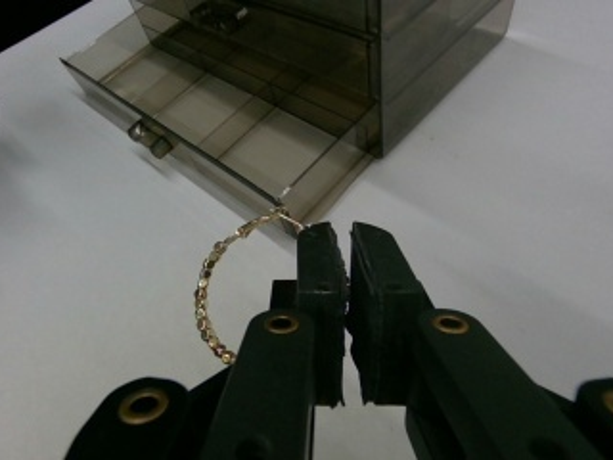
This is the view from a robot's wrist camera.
**How far does the camera sit from point [142, 60], in centimeters? Digits only.**
32.9

**How far does the camera sit from point [399, 361], in centimeters? Digits only.**
7.7

**How far does the camera sit from point [58, 202], in centimeters? Digits only.**
25.4

**How far does the camera sit from point [257, 368], in centimeters? Digits only.**
6.0

**How far does the camera sit from point [410, 179], in centimeters? Digits only.**
21.8

**How far does the camera sit from point [575, 290], in centimeters? Digits only.**
17.1

**Estimate the distance that separates point [35, 286] and point [399, 361]. Report lengths in centimeters. Digits only.**
21.5

